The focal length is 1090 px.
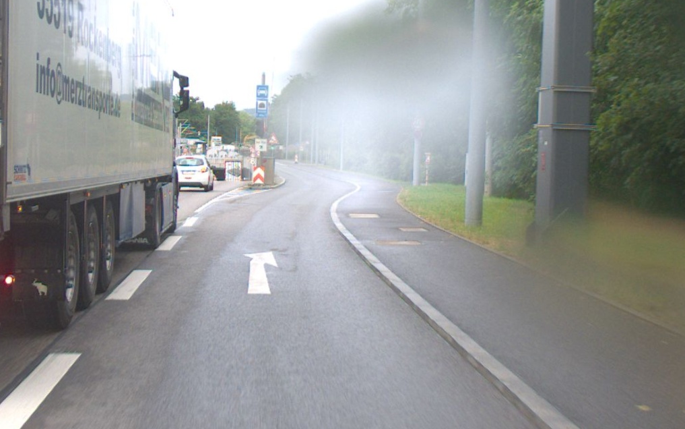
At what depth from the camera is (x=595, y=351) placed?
8.48 metres

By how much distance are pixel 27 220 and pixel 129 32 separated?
474 centimetres

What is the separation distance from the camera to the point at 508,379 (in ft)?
24.2

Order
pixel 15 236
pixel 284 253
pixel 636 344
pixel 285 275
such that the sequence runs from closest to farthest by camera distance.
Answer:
pixel 15 236 < pixel 636 344 < pixel 285 275 < pixel 284 253

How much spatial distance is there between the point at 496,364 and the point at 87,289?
13.9 feet

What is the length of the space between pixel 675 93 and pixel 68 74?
9.72 m

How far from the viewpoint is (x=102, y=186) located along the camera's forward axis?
10623mm

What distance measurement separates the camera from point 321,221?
24.7m

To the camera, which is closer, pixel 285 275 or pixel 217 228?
pixel 285 275

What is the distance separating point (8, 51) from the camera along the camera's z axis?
627 cm

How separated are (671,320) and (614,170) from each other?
49.2ft

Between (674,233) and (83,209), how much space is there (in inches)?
593

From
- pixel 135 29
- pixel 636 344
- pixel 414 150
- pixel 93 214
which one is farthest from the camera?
pixel 414 150

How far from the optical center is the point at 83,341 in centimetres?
875

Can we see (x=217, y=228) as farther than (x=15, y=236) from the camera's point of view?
Yes

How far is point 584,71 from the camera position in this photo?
16.8 meters

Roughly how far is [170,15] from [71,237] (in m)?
9.99

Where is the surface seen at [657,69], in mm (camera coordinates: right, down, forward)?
(4497, -1976, 15790)

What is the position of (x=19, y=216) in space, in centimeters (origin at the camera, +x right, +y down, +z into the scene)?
(-243, 2, 805)

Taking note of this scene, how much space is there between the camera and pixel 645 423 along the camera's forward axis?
6.16m

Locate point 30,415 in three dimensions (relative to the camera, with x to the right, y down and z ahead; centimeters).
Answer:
(-181, 111, 630)

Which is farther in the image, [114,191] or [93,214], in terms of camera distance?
[114,191]

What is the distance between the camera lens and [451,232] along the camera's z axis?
20539 millimetres
